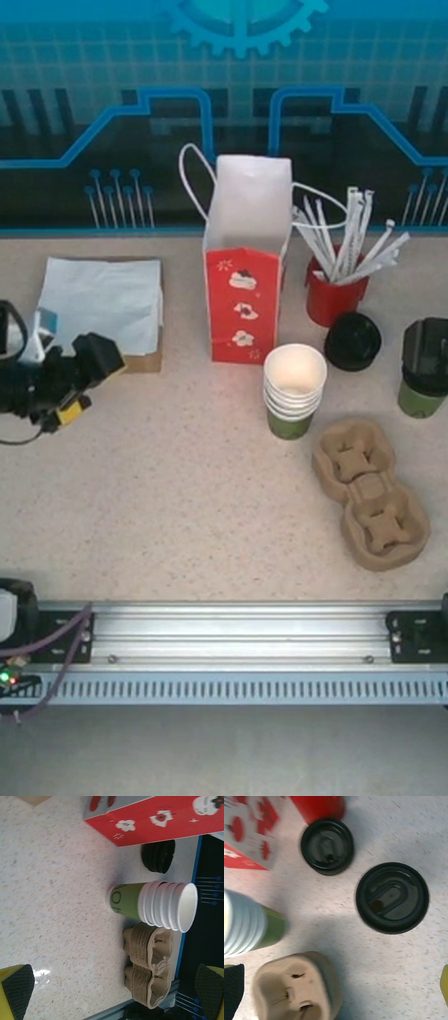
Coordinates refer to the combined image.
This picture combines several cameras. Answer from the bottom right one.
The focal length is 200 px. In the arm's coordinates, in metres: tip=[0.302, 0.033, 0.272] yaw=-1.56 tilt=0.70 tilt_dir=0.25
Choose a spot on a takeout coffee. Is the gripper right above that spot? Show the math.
Takeout coffee: pixel (392, 897)
Where the gripper would land: (370, 952)
Gap right in the picture ≈ 0.035 m
Gap up in the picture ≈ 0.067 m
Picture right, in the arm's axes = (cos(yaw), sin(yaw)) = (cos(-1.56), sin(-1.56)) = (0.011, -1.000)
Picture up, in the arm's axes = (-sin(yaw), cos(yaw)) = (1.000, 0.011)
Move = gap right · picture right + gap up · picture up = 0.035 · (0.011, -1.000) + 0.067 · (1.000, 0.011) = (0.067, -0.034) m
New position = tip + move = (0.302, 0.033) + (0.067, -0.034) = (0.369, -0.001) m
Distance to move = √(0.067² + (-0.034)²) = 0.075 m
Lined up (within 0.02 m)? 0.075 ≥ 0.02, so no
